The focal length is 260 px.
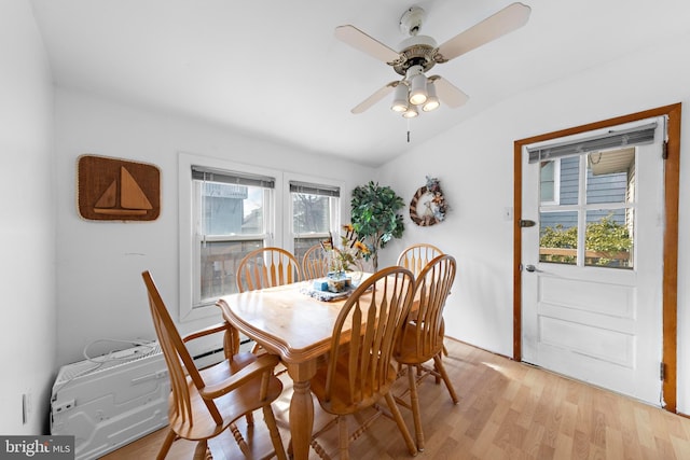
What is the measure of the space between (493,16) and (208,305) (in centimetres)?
262

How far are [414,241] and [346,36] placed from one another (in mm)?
2450

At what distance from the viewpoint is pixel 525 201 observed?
7.47 ft

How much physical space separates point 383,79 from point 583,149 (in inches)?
65.6

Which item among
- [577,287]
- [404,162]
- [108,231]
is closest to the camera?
[108,231]

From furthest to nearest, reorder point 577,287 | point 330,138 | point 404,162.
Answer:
point 404,162, point 330,138, point 577,287

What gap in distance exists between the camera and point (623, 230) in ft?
6.20

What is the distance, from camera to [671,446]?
1.46 meters

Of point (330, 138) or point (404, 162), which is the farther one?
point (404, 162)

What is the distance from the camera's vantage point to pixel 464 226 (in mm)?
2693

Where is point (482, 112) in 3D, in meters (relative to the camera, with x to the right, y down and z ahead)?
(1.37, -1.17, 2.54)

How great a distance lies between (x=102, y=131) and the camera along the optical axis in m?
1.72

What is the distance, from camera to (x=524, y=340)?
7.60 feet

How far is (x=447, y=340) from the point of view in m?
2.79

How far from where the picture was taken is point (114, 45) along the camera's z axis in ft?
4.57

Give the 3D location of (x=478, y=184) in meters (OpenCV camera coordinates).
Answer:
(1.35, -0.46, 2.58)

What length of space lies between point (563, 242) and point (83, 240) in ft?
11.6

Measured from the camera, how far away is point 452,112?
8.22ft

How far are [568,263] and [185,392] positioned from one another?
272cm

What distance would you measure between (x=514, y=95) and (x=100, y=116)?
3.28 metres

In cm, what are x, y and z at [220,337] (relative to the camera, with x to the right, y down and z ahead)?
(-109, 94, 222)

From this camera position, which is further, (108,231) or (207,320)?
(207,320)

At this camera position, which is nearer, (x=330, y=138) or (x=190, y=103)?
(x=190, y=103)
